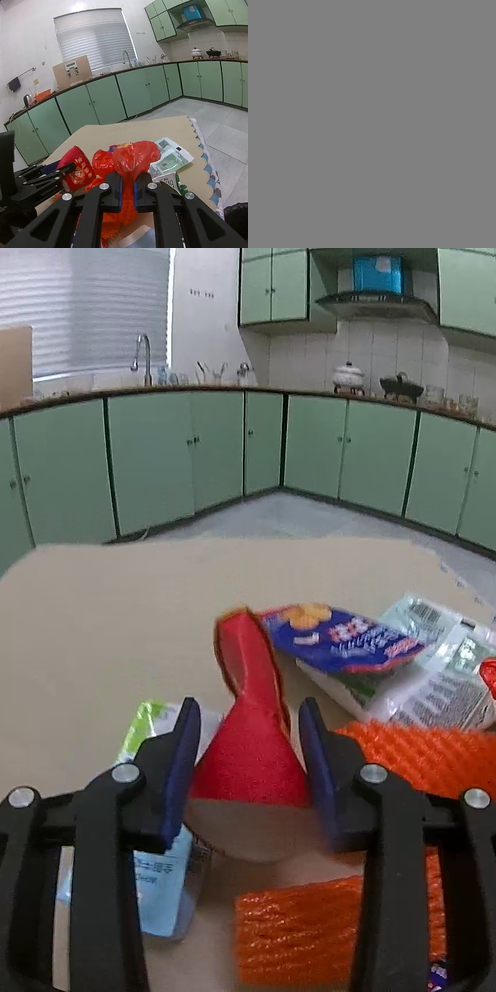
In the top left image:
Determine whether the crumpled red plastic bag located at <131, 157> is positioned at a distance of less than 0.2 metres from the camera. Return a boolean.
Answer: True
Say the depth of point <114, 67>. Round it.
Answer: 1.9 metres
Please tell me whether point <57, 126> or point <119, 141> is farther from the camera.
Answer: Point <57, 126>
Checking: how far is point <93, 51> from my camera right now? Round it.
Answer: 1.9 metres
